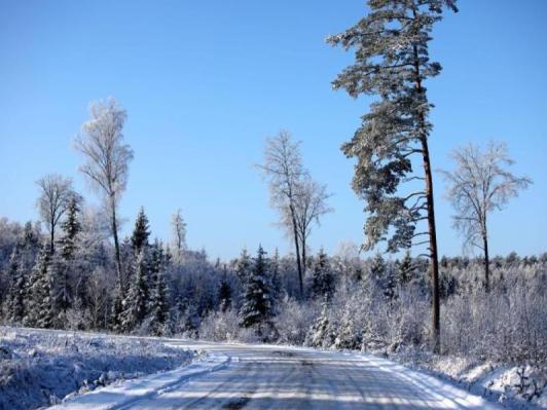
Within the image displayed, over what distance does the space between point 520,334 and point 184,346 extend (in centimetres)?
1401

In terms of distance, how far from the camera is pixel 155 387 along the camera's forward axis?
838cm

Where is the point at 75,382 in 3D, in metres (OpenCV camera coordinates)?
(-3.71, 3.34, 9.14)

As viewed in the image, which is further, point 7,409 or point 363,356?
point 363,356

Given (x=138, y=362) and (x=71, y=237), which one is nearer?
(x=138, y=362)

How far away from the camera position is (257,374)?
1112 centimetres

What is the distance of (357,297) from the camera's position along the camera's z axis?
27.3 m

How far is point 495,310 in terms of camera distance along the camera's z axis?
14027 millimetres

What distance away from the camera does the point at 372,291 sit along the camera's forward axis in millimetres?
30488

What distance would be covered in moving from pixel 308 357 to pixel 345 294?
14235mm

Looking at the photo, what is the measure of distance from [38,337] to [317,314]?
19.2m

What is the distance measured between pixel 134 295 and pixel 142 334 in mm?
10215

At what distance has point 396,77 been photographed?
56.7ft

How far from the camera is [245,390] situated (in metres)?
8.56

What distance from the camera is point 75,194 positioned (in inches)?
2100

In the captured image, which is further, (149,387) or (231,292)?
(231,292)

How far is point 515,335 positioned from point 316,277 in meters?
54.4

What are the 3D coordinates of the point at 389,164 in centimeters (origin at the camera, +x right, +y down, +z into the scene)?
(417, -144, 1753)

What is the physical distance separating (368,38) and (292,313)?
18611 mm

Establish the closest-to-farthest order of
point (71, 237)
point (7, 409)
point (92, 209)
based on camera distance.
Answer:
point (7, 409)
point (71, 237)
point (92, 209)

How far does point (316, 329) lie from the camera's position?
28.0m

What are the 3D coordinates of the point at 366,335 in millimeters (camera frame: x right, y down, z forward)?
(4425, 6206, 23105)

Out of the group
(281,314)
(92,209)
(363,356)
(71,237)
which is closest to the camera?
(363,356)
